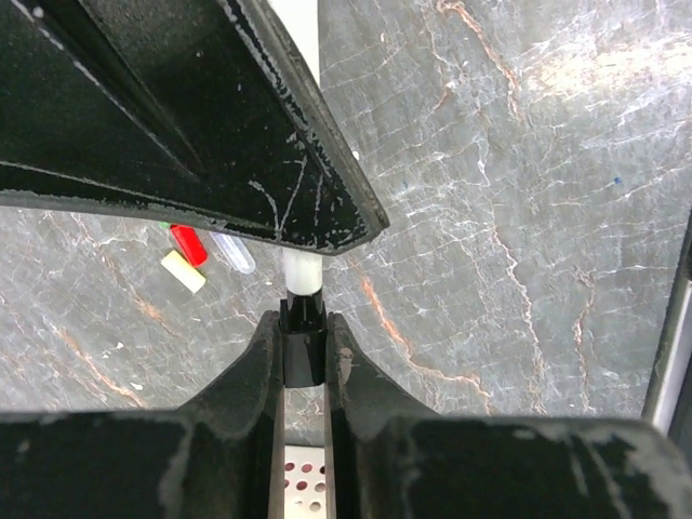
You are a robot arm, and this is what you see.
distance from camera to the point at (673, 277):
0.26 metres
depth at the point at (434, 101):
0.23 metres
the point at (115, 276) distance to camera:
0.33 metres
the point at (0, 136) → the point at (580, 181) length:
0.24 metres
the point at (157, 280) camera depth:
0.32 metres
